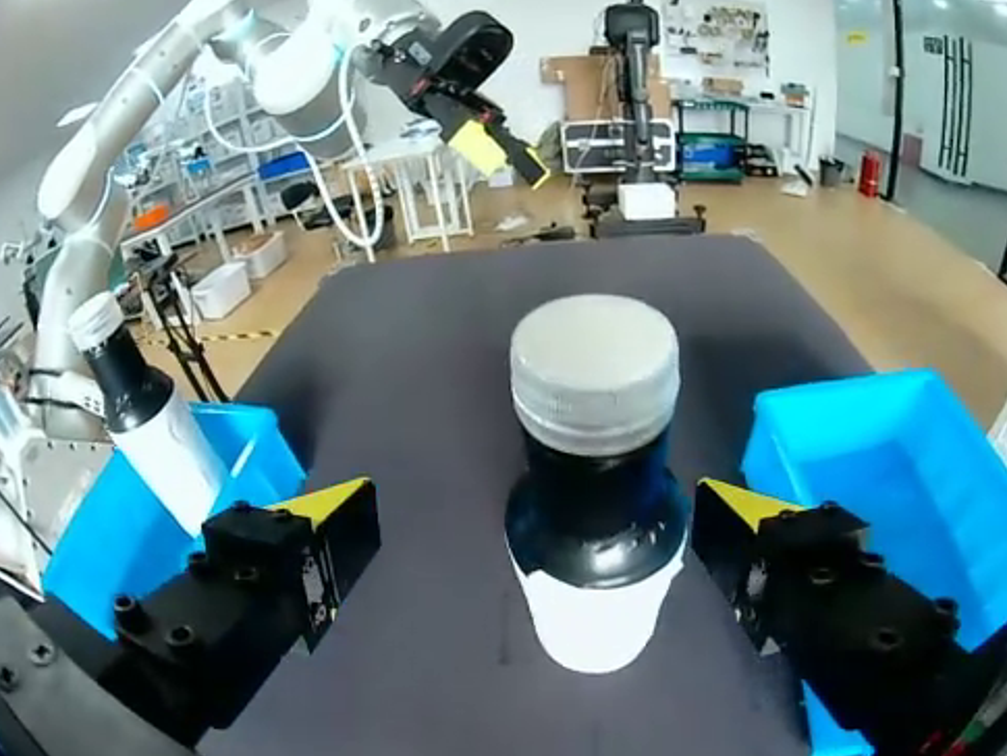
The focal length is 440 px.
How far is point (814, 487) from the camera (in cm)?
25.8
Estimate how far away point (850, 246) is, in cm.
234.6
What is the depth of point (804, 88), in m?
3.551
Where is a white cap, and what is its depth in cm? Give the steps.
Pixel: (594, 358)
Edge pixels: (511, 375), (677, 375)
Apparent span = 677 - 511 = 166 px
True span ~ 3.7 cm
Depth = focal length * true span / apparent span = 440 * 3.7 / 166 = 9.8 cm
